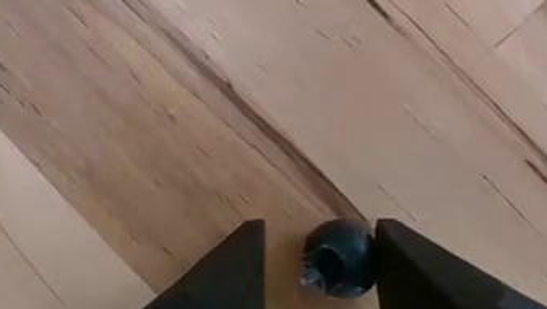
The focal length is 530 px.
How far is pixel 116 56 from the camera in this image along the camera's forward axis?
107 millimetres

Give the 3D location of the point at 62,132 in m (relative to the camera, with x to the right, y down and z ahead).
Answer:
(-0.043, -0.005, 0.108)

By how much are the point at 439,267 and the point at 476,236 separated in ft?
0.111

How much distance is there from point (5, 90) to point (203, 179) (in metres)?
0.044

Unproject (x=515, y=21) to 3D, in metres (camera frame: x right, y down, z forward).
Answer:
(0.049, -0.027, 0.106)

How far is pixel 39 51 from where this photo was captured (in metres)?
0.107

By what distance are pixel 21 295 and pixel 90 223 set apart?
0.070 ft

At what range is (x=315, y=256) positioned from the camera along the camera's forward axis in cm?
10.5

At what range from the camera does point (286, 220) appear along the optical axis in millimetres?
110

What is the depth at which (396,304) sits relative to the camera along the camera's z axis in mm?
90

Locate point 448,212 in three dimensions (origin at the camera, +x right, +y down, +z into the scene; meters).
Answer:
(0.037, 0.012, 0.109)

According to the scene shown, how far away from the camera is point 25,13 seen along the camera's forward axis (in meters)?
0.106

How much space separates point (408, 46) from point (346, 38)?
1.3 centimetres

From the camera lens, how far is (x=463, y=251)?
110 millimetres

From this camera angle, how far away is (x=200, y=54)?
0.351 ft

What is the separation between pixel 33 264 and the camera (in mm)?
111
